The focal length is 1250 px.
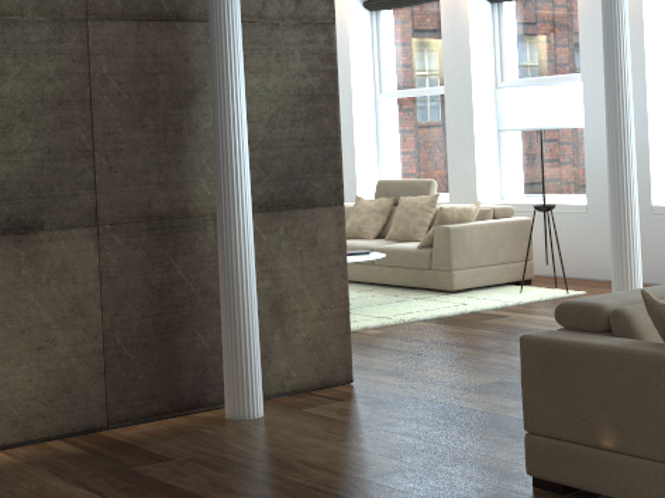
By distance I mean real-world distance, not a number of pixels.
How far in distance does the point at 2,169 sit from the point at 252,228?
1.45 m

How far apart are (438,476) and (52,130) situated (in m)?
2.40

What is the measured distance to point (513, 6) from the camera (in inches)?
481

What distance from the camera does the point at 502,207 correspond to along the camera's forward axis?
36.8ft

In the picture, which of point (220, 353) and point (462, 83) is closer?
point (220, 353)

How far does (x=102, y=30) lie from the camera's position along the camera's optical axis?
597cm

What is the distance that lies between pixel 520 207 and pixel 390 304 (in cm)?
238

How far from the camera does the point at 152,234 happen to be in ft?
20.4

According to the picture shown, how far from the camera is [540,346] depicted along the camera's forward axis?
476 centimetres

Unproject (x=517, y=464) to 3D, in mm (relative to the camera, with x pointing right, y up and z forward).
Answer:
(748, -875, 5234)

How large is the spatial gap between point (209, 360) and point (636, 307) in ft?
8.06

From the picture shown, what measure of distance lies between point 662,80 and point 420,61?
10.5 feet

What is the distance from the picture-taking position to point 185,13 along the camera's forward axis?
247 inches

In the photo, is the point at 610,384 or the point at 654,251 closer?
the point at 610,384

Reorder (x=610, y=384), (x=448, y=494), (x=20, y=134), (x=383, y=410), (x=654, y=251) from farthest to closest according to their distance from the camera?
(x=654, y=251) → (x=383, y=410) → (x=20, y=134) → (x=448, y=494) → (x=610, y=384)

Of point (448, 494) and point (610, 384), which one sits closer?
point (610, 384)

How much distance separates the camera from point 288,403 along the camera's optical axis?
6.59 m

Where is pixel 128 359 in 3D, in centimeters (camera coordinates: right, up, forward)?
(-100, -54, 615)

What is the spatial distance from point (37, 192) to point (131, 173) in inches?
20.3

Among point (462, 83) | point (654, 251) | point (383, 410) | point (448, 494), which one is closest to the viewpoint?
point (448, 494)

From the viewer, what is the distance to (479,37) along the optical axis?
12.3m

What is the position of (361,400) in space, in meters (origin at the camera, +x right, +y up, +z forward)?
(0.15, -0.78, 6.60)

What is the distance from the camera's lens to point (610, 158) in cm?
799
